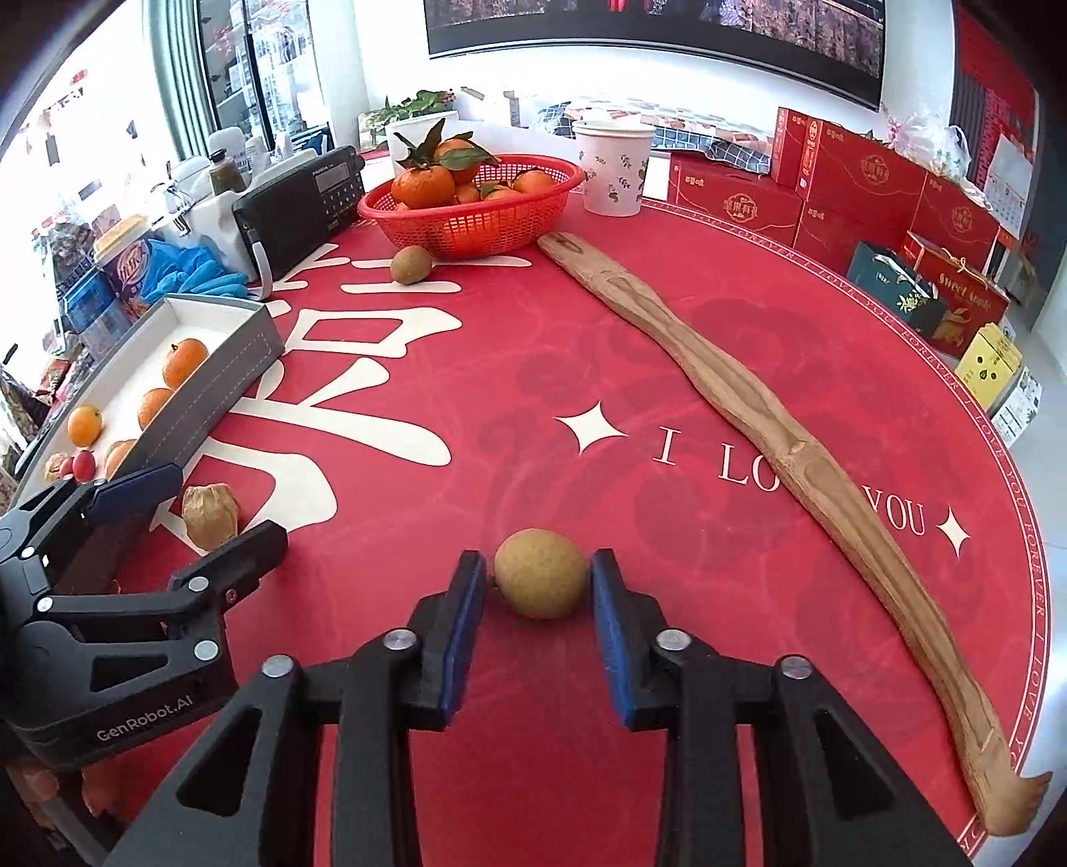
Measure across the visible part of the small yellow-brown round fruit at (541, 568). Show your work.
Physical size ≈ 2.6 cm
Endpoints: (541, 529), (541, 619)
Size in pixels = 619 - 529 = 90 px
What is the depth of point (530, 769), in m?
0.092
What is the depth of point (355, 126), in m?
1.364
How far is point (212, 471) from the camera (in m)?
0.163
